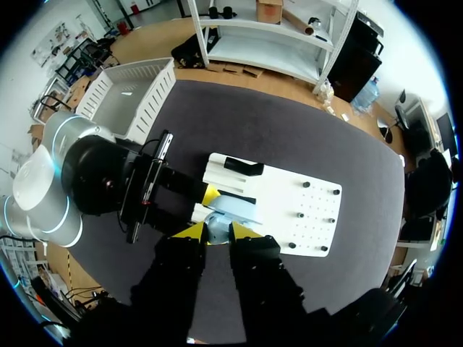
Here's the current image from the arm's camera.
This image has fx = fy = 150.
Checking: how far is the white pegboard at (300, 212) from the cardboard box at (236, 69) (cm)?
145.2

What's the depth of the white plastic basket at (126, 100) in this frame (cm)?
37.9

